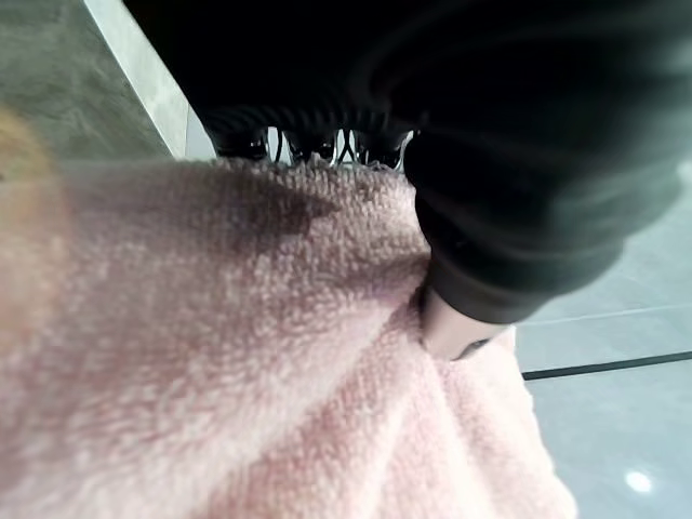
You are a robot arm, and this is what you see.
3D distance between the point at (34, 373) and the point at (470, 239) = 0.108 m
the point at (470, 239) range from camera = 0.065 m
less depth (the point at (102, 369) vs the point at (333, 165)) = The point at (102, 369)
